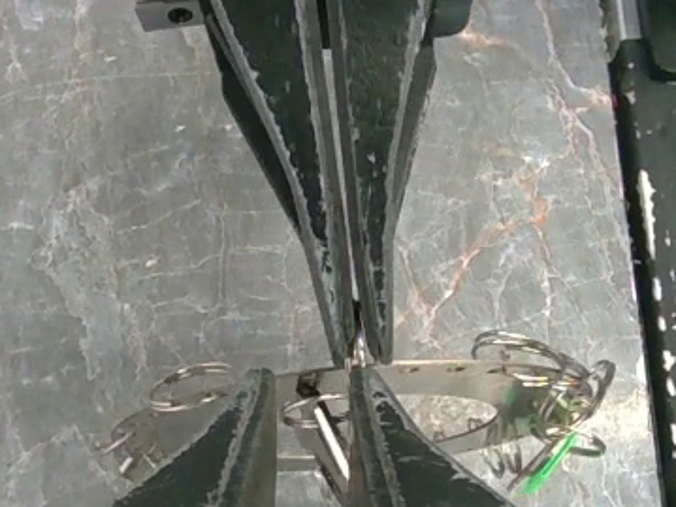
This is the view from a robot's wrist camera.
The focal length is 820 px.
Input: Which of pixel <226, 421> and pixel <343, 95> is at the front, depth-wise? Tell me briefly.
Output: Pixel <226, 421>, by the look of it.
Input: Camera distance of pixel <232, 334>, in inches? Answer in a sentence.
Output: The camera is 14.4 inches from pixel <232, 334>.
Input: Let me know the depth of pixel <520, 106>. Report lengths in inches. Tell me briefly.
Output: Roughly 16.3 inches from the viewpoint.
Input: what is distance of pixel <206, 129> to the camera
Report lengths in inches. Tell me briefly.
Output: Estimated at 16.1 inches.
Input: Say how far pixel <206, 129> is from pixel <520, 106>. Report lengths in inches. Answer in a sentence.
Output: It's about 6.2 inches.
Input: Pixel <206, 349> is how far from the camera, in inches? Answer in a sentence.
Output: The depth is 14.3 inches.
Input: Give the depth of pixel <279, 32> relative to the camera. Report lengths in inches. Answer in a sentence.
Output: It's 5.5 inches away.
